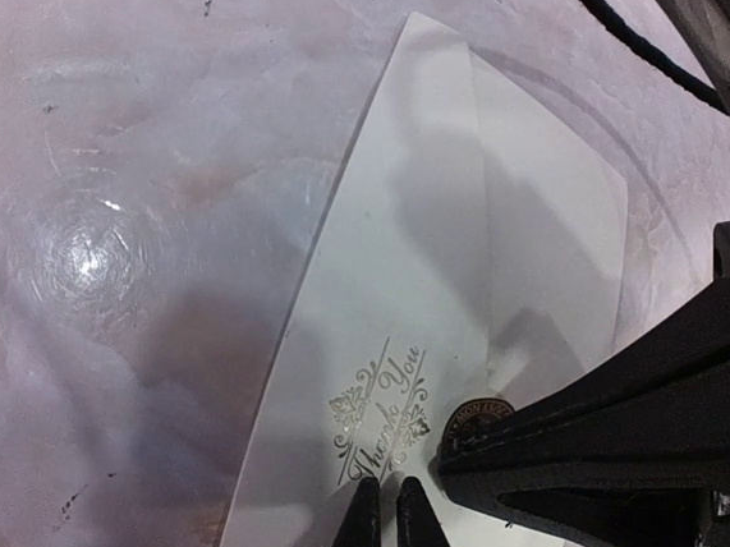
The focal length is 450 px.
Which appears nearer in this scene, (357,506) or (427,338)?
(357,506)

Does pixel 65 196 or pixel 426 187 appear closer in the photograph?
pixel 65 196

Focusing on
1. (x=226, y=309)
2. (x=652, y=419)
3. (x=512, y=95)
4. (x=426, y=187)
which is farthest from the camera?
(x=512, y=95)

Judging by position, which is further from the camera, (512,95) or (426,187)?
(512,95)

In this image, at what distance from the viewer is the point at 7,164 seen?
7.2 cm

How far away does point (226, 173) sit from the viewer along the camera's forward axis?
9.3cm

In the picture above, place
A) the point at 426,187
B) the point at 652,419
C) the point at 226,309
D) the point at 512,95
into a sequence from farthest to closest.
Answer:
1. the point at 512,95
2. the point at 426,187
3. the point at 226,309
4. the point at 652,419

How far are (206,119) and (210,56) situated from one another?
17 mm

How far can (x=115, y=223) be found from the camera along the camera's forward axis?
3.22 inches

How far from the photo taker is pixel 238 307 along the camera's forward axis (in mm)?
91

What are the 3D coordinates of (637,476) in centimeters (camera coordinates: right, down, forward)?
(4.7, 3.5, 6.3)

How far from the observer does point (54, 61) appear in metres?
0.077

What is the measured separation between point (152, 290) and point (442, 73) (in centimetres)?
9.9

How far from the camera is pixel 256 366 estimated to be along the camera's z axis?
0.300ft

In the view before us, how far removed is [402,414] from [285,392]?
28mm

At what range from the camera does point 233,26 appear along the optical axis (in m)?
0.097

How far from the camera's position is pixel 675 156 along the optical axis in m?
0.193

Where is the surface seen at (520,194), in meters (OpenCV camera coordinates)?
(0.047, -0.024, 0.131)

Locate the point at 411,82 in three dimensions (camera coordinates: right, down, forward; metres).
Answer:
(0.012, -0.053, 0.118)

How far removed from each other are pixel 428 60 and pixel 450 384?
0.299 feet

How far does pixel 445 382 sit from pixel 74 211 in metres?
0.093

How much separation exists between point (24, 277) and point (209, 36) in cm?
6.8

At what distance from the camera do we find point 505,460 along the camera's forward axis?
3.34 inches
